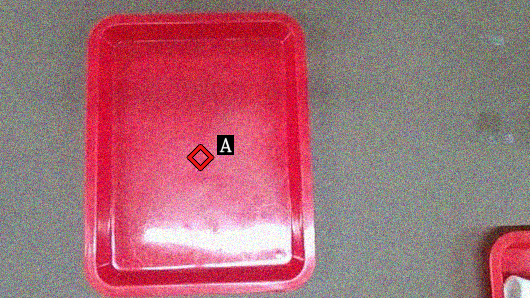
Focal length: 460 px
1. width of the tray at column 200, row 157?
0.263 m
